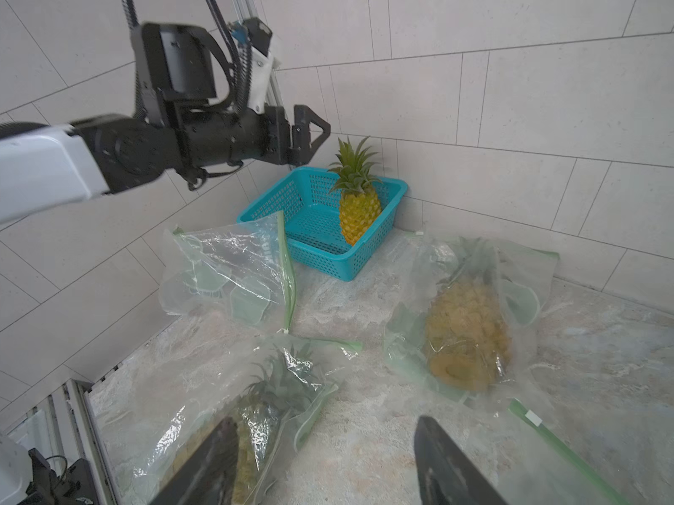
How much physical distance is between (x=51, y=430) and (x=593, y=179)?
3.348 feet

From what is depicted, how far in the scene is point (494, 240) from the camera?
56.7 centimetres

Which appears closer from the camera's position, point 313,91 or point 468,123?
point 468,123

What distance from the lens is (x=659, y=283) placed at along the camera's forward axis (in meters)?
0.441

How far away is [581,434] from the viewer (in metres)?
0.355

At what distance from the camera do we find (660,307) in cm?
45.6

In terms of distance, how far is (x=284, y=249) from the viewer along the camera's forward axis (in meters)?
0.593

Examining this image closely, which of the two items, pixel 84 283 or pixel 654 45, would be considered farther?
pixel 84 283

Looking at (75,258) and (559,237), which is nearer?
(559,237)

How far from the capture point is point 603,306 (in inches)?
18.34

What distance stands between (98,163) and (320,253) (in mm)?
361

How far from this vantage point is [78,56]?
478 millimetres

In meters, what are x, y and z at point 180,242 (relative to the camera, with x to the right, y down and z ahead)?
(-0.364, -0.020, 0.643)

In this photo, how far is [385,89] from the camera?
532 mm

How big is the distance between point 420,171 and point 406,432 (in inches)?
17.13

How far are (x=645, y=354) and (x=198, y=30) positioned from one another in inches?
25.97

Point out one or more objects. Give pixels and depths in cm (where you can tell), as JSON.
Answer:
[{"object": "empty bag", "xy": [231, 266]}, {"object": "pale green zip strip", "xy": [285, 270], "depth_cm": 60.2}]

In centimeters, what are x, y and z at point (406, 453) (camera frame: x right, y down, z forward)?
(9.4, 25.5, 37.6)
